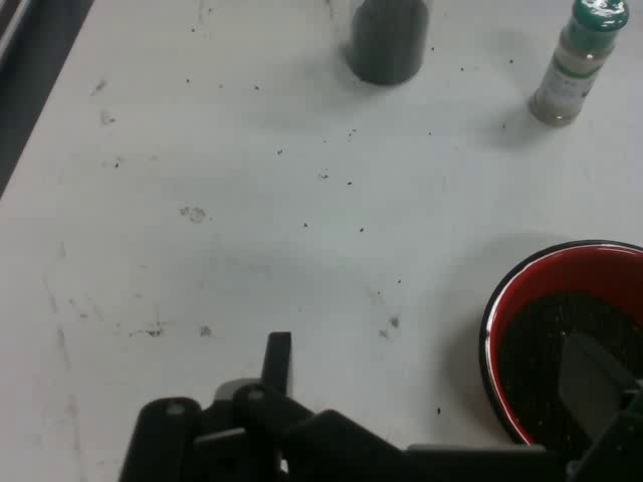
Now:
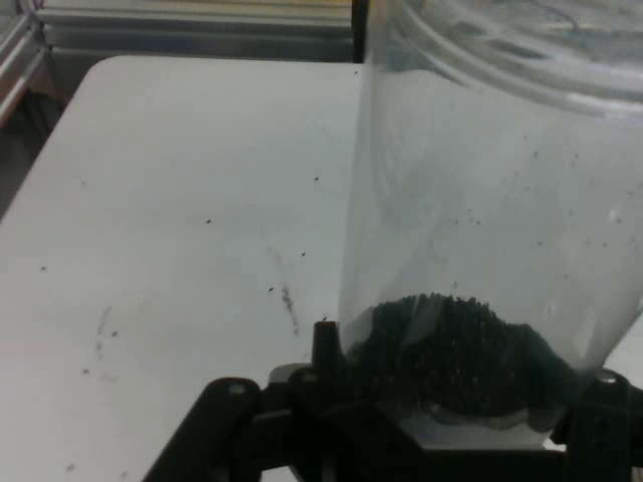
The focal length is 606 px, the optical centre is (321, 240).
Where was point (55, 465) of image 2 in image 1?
[181, 78]
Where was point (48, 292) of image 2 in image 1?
out of view
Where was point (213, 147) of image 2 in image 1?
out of view
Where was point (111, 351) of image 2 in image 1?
[208, 20]
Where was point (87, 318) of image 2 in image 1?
[191, 0]
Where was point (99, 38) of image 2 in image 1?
out of view
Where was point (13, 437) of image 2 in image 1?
[153, 63]
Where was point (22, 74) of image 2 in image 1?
out of view
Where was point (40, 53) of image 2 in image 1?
out of view
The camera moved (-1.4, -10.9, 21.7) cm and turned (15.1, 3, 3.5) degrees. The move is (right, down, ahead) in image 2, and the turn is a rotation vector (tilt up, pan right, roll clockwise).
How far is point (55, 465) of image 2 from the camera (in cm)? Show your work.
In image 1: (181, 78)
Lens distortion: small
Corrected for the turn = (181, 78) rotated by (-15.1, -3, -3.5) degrees = (147, 250)
Disparity in y = 250 - 465 = -215 px
Pixels from centre = 250 - 240 = 10 px
Depth = (focal length * move down - pixels from centre * move ahead) / disparity = (606 * (-10.9) - 10 * 21.7) / (-215) = (-6605.4 - 217) / (-215) = -6822.4 / (-215) = 31.7 cm
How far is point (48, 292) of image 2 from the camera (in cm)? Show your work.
In image 1: out of view, so can't triangulate
Depth by eye ≈ 39.8 cm
